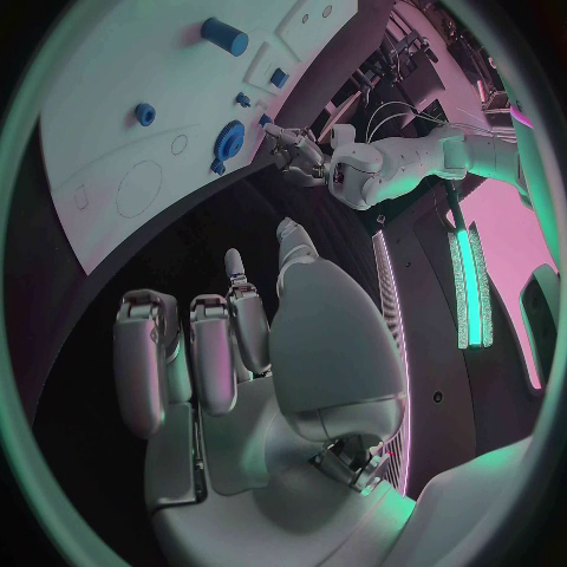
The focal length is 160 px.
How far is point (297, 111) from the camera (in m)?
0.350
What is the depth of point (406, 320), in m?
1.389
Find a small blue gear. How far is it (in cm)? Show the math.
Pixel: (229, 142)
Endpoints: (221, 159), (240, 121)
Size in pixels = sqrt((240 - 221)**2 + (159 - 121)**2) = 42 px
True size ~ 5.7 cm
Depth = focal length * true size / size in pixels = 160 * 5.7 / 42 = 21.7 cm
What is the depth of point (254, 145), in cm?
31.5
